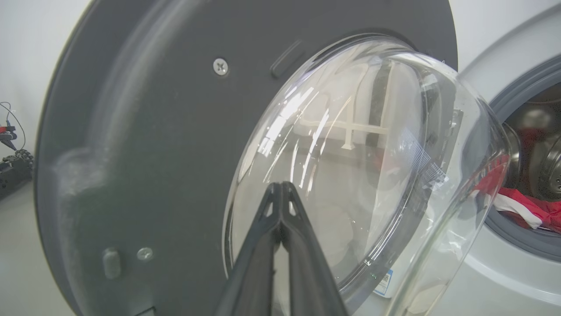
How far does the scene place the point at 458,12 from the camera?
0.294 metres

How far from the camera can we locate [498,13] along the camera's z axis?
276 millimetres

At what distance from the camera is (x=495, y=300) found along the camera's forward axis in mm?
416

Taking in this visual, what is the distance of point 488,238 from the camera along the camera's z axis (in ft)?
1.308

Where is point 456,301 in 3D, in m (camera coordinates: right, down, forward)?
(0.389, 0.291, 0.457)

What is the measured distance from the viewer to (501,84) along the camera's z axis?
1.019 feet

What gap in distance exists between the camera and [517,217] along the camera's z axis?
0.385 m

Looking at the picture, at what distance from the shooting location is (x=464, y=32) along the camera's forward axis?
0.992ft

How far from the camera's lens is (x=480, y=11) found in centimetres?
28.3

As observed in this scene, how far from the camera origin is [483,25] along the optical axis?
29.0 centimetres
